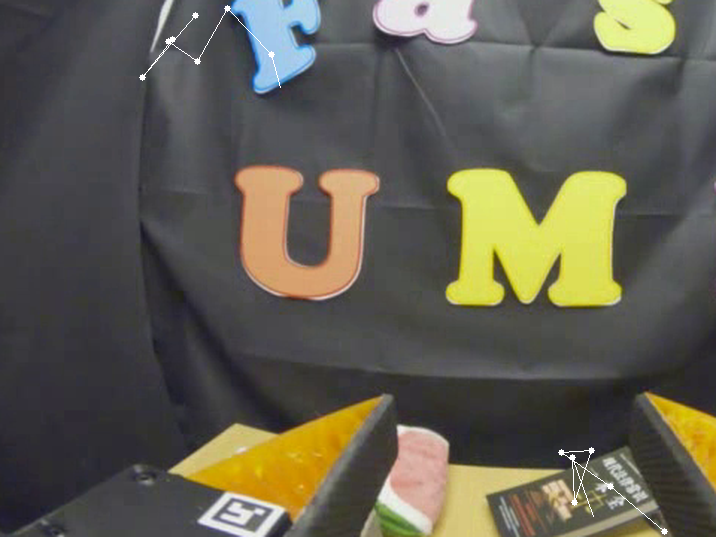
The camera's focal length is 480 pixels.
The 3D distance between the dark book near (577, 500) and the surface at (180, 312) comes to 38 in.
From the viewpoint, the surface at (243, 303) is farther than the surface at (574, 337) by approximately 8 in.
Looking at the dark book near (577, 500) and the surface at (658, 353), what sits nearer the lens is the dark book near (577, 500).
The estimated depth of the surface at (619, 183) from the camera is 33 in.
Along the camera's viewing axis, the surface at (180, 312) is 45 in out.
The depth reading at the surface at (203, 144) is 44 in.
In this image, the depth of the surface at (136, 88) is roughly 44 in.
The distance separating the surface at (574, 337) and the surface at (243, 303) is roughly 28 in.
